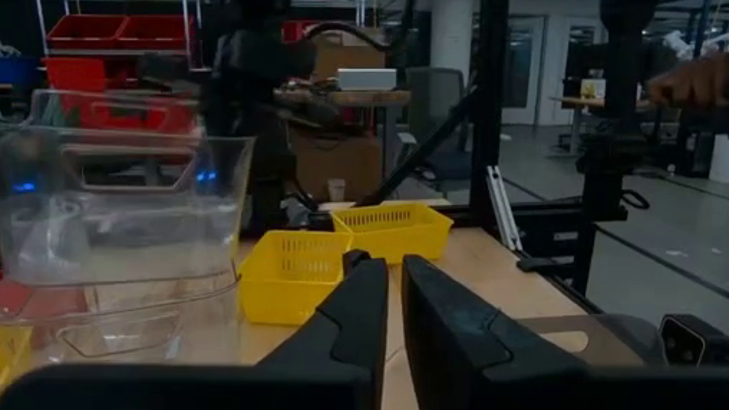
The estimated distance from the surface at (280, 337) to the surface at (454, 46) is 4.509 meters.
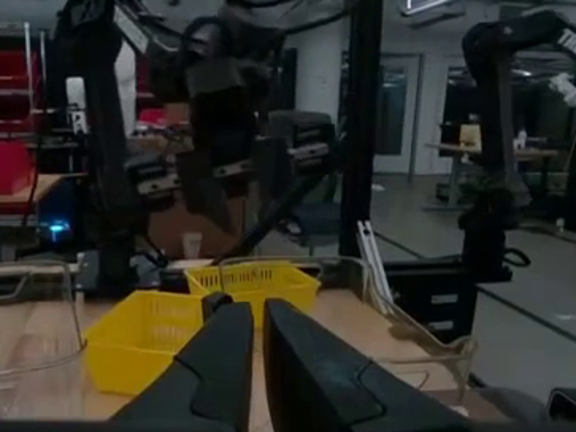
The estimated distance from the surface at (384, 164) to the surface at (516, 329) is 2.447 meters.
